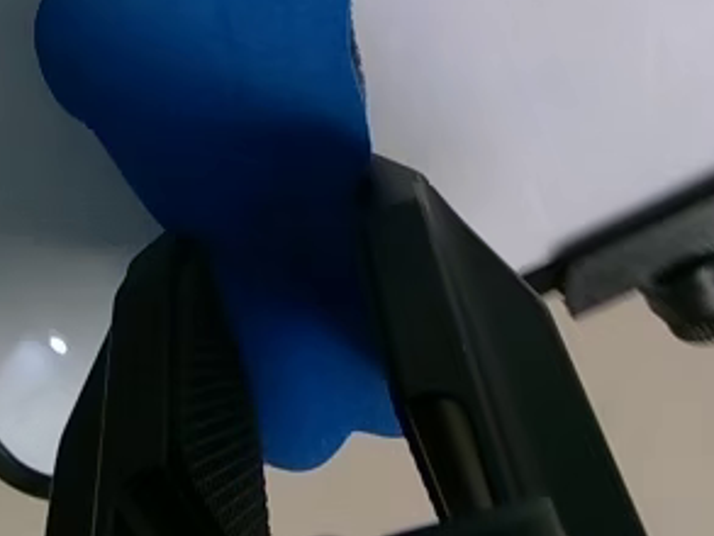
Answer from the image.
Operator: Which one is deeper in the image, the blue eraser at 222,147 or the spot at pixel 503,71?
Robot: The spot at pixel 503,71
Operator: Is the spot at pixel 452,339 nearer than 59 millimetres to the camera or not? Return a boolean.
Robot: False
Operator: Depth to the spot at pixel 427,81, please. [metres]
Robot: About 0.148 metres
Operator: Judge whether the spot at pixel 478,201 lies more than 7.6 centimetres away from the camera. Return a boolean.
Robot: True
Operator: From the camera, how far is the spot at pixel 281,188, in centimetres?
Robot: About 12.6 centimetres
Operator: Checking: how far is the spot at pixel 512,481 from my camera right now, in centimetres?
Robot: About 8.3 centimetres
